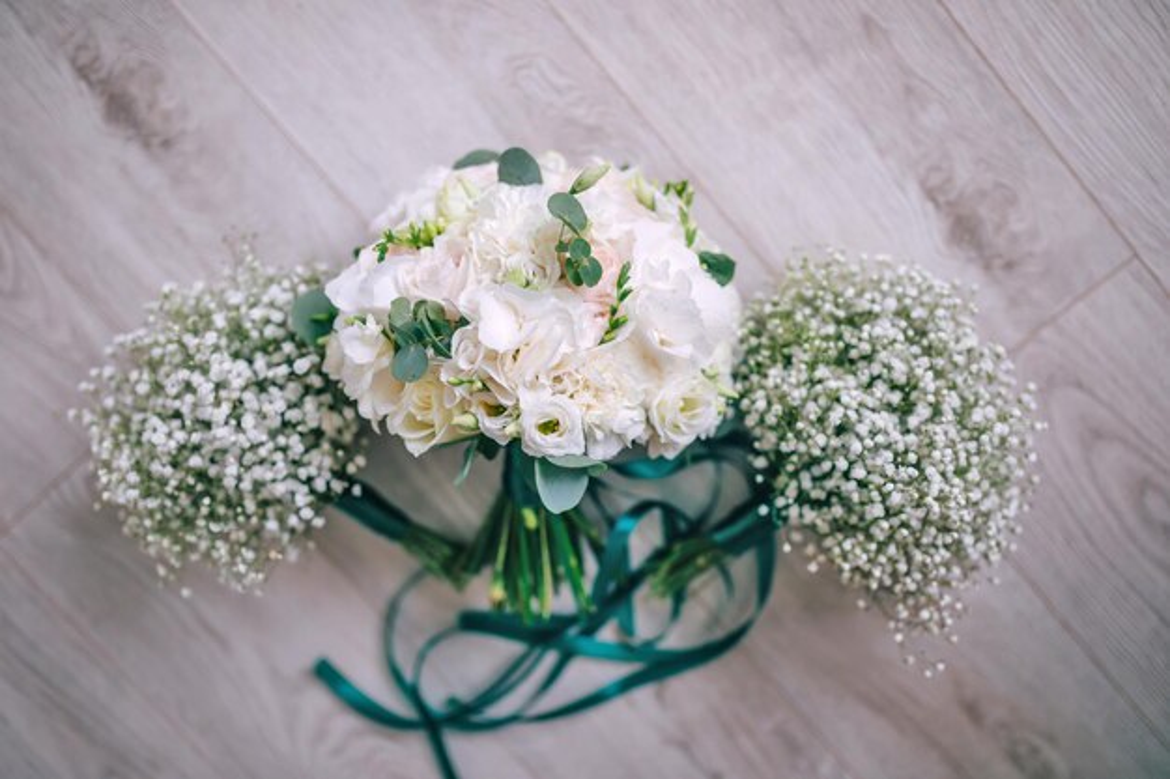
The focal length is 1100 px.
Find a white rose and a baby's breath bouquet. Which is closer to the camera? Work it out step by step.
White rose: pixel (526, 331), depth ≈ 56.1 cm
Baby's breath bouquet: pixel (886, 432), depth ≈ 69.2 cm
Depths: 56.1 < 69.2
Closer: white rose
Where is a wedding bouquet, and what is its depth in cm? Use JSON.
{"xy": [539, 337], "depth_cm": 56.4}
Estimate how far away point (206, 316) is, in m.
0.73
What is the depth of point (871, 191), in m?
0.81
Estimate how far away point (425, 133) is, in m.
0.81
